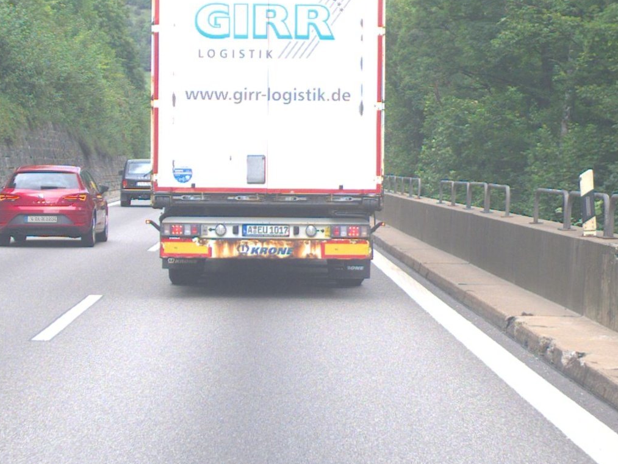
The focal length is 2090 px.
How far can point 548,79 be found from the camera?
69533 mm

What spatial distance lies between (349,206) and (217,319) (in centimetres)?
287

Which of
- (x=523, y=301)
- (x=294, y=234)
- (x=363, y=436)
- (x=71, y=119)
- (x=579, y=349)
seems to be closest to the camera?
(x=363, y=436)

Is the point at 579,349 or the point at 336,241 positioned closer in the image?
the point at 579,349

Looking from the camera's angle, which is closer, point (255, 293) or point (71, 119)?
point (255, 293)

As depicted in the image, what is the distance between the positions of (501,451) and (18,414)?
9.92ft

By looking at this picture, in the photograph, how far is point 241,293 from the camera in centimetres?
2381

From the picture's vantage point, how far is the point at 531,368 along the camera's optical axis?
15.7 metres

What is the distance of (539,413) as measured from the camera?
12.9 m

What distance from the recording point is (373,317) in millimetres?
20533

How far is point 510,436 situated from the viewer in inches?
466

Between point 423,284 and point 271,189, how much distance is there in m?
4.43

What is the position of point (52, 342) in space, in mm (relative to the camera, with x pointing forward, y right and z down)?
(17321, -2126, 911)

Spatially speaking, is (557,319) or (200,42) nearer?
(557,319)

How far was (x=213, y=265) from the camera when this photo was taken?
970 inches

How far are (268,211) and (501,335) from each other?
754cm

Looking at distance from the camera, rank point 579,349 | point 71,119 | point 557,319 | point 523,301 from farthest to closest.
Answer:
point 71,119
point 523,301
point 557,319
point 579,349

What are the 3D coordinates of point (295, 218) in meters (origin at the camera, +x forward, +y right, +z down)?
(25.82, -0.16, -0.17)

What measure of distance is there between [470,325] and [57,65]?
46.3 metres

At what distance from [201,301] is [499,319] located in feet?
11.8

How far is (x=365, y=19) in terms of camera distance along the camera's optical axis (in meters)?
22.0

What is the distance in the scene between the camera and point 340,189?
872 inches

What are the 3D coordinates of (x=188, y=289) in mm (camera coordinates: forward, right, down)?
(24624, -1425, 672)
